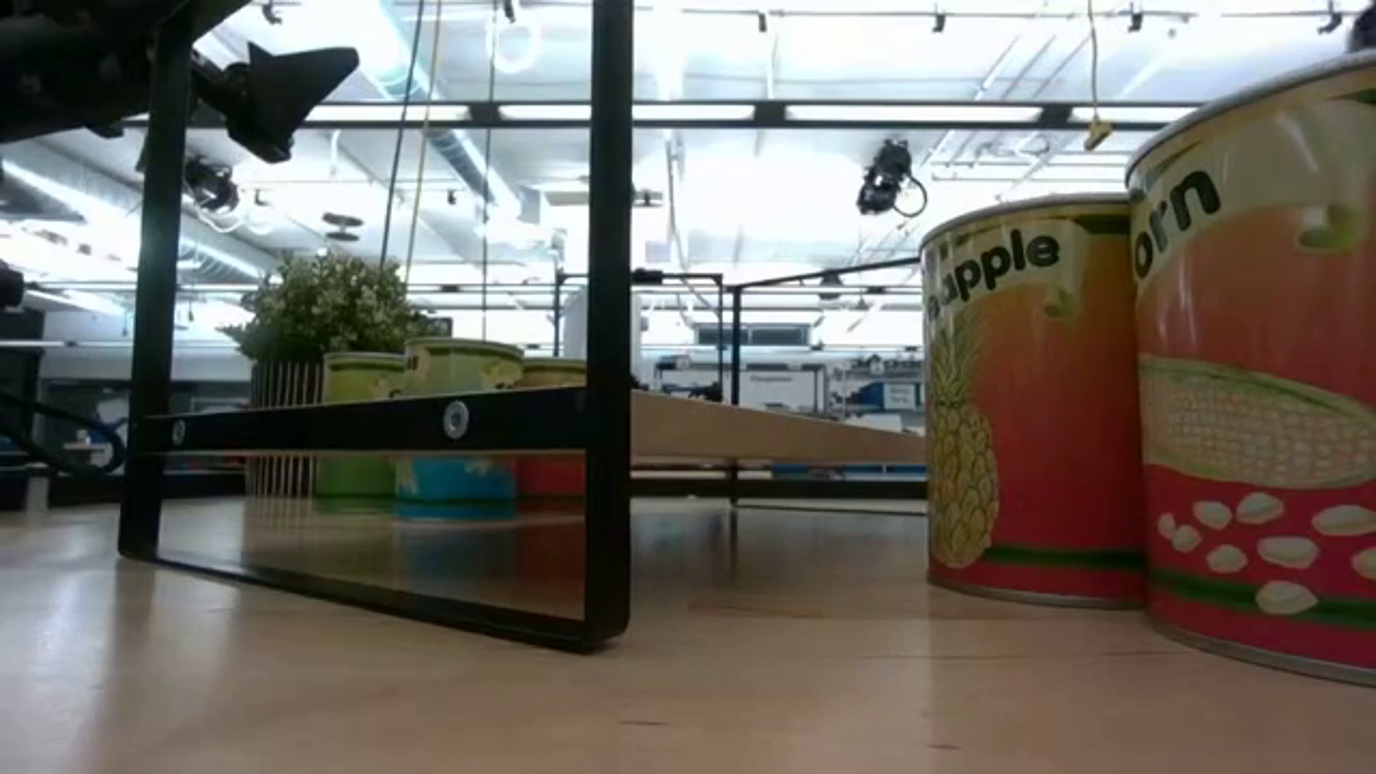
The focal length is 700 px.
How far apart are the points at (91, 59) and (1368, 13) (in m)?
0.530
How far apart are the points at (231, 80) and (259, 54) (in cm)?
2.4
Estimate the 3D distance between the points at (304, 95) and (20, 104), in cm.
13.6
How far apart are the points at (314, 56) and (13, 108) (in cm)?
15.2
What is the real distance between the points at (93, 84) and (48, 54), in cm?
2.1
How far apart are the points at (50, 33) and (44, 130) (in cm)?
6.1
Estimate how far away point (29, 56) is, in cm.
36.1
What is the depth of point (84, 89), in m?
0.371
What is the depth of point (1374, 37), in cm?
19.0
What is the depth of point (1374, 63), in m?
0.200
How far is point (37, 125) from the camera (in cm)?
38.7
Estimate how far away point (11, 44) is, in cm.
36.0
